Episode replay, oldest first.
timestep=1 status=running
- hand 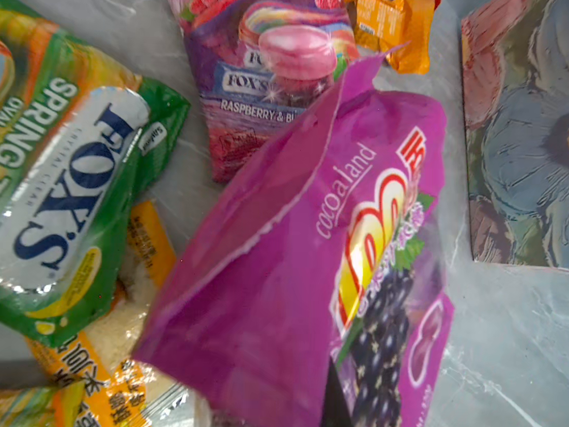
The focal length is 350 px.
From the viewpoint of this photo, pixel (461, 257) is 28.2 cm away.
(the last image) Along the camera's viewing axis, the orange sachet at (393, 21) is 26.2 cm out.
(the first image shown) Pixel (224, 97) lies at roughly 19.5 cm from the camera.
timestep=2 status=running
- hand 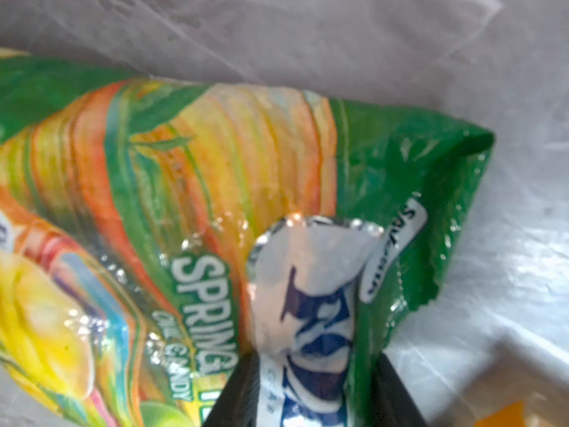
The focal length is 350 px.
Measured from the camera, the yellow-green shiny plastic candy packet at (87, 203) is 7.3 cm away.
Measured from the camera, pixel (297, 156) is 6.5 cm away.
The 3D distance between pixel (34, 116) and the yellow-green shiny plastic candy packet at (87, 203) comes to 2.2 cm.
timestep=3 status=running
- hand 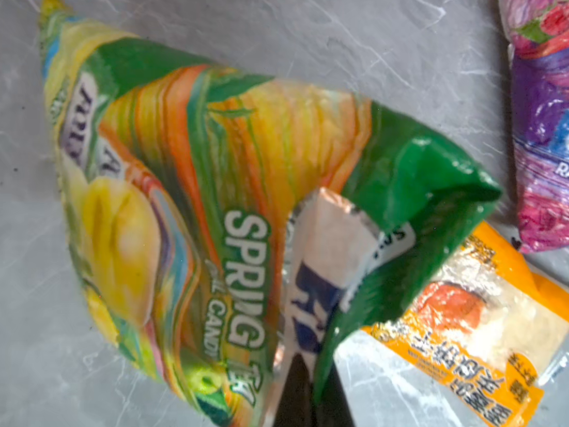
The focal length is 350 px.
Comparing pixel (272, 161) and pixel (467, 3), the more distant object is pixel (467, 3).
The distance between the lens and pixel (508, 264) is 15.4 cm.
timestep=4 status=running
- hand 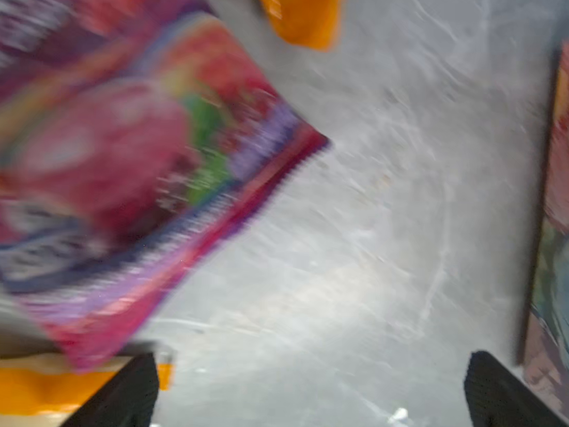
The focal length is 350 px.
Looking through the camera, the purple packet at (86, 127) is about 11.4 cm away.
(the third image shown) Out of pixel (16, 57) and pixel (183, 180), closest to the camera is pixel (183, 180).
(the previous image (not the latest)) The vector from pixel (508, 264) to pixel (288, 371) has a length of 12.3 cm.
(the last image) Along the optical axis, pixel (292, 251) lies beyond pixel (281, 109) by 3.8 cm.
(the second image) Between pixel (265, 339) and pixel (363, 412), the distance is 2.6 cm.
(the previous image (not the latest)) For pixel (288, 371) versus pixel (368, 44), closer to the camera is pixel (288, 371).
